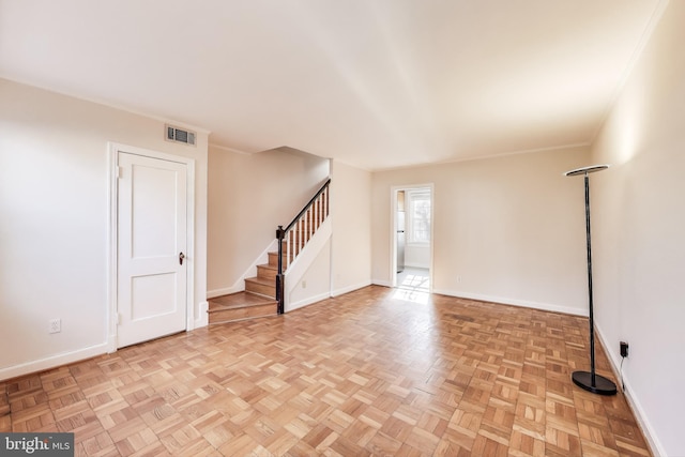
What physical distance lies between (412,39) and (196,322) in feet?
11.8

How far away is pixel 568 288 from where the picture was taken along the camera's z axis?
13.2 ft

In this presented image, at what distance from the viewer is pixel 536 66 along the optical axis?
81.0 inches

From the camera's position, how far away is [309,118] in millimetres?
3035

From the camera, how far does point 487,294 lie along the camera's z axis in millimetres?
4699

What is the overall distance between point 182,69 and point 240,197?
263cm

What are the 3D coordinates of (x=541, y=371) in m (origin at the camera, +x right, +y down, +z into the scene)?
(1.73, 1.25, 2.45)

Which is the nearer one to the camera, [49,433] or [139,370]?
[49,433]

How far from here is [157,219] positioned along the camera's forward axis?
3.07m

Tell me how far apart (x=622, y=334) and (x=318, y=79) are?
3191mm

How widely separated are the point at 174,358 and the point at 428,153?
4252 mm

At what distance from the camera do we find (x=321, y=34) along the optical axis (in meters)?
1.71

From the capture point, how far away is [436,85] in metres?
2.32

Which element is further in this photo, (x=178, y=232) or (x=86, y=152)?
(x=178, y=232)

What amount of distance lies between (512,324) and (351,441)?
2899mm

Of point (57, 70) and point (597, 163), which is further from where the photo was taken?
point (597, 163)

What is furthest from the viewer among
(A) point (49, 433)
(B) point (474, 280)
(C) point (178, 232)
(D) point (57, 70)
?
(B) point (474, 280)

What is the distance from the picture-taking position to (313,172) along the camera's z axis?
228 inches

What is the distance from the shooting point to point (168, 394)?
2.10 m

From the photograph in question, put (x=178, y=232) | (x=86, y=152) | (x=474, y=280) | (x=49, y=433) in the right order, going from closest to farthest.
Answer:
(x=49, y=433) < (x=86, y=152) < (x=178, y=232) < (x=474, y=280)

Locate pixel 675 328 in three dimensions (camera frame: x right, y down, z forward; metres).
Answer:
(1.63, 0.49, 1.37)

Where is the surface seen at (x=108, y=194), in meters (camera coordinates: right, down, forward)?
(-2.26, -0.33, 2.71)

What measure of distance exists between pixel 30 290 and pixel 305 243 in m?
2.95
